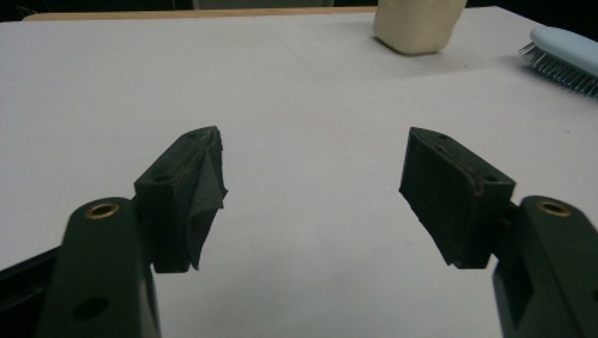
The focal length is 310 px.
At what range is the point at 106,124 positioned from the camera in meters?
0.22

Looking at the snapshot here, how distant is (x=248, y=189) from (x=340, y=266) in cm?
7.2

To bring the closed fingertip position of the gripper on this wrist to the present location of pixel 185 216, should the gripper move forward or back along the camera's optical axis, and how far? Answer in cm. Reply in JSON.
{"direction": "back", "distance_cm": 2.7}

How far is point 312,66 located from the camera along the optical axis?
0.33 metres

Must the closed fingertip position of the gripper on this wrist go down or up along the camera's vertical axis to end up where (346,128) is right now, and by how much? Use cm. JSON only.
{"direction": "up", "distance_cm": 2.8}

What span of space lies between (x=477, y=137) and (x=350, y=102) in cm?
11.3

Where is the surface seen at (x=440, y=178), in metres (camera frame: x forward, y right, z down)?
(0.089, 0.041, 0.003)

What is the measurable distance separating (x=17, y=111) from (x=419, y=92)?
0.34 metres

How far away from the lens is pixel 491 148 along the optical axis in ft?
0.82

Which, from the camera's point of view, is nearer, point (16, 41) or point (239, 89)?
point (239, 89)

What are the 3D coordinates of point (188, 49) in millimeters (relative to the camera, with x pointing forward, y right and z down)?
(328, -119, -129)

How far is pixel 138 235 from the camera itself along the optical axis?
6.7cm

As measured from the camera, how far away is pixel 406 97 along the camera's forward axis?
0.981 ft

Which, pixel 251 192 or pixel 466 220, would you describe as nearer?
pixel 466 220

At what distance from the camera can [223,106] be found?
253 mm

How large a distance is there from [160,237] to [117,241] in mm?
15

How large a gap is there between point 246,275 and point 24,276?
0.307ft

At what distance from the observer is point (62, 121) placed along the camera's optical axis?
0.22m

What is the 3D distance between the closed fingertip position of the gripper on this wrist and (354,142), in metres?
0.14

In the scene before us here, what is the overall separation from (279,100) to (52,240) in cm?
18.6

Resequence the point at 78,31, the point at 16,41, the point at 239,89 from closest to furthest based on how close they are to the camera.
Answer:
the point at 239,89
the point at 16,41
the point at 78,31

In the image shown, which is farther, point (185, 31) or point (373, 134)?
point (185, 31)

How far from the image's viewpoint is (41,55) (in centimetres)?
28.4

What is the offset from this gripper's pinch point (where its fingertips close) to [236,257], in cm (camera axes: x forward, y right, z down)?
(4.6, -3.6, 4.9)

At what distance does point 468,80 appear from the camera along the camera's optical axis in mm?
347

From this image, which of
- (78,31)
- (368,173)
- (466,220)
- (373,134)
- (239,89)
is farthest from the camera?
(78,31)

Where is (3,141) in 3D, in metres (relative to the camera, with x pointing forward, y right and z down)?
(0.195, -0.190, -0.018)
